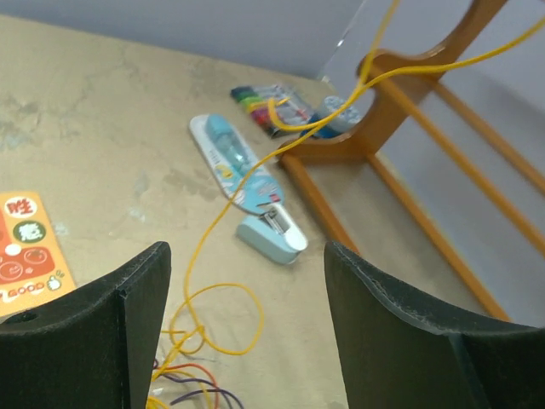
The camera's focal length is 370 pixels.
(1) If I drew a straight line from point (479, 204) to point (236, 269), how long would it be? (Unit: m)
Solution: around 0.361 metres
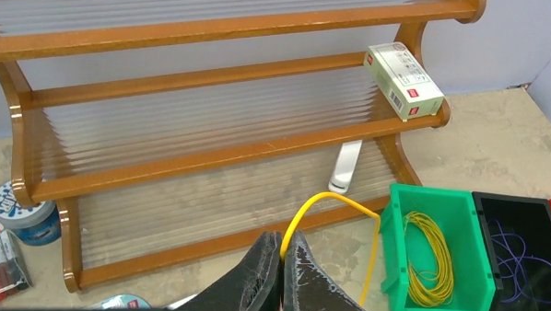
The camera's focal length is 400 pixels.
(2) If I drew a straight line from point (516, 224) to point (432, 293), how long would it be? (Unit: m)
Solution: around 0.181 metres
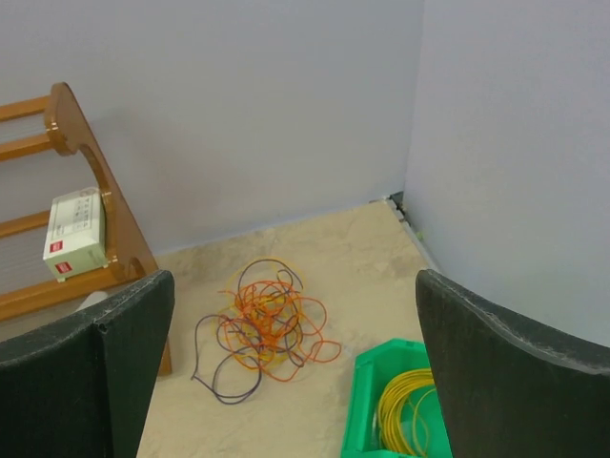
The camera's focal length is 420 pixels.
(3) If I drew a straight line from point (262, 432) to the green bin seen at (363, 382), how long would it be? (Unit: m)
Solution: around 0.124 metres
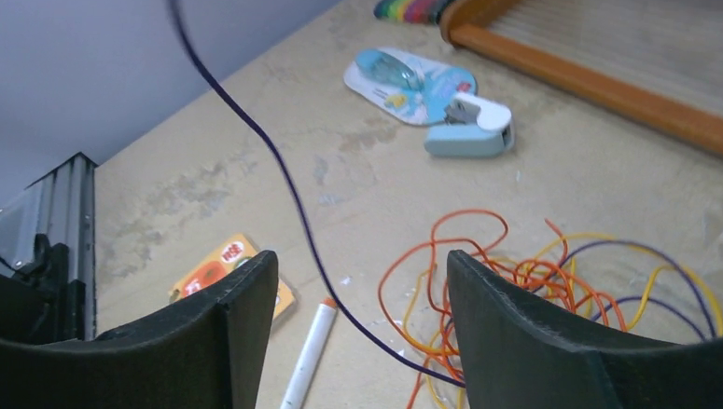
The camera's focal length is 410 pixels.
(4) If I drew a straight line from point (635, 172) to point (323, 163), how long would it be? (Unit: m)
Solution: around 0.256 metres
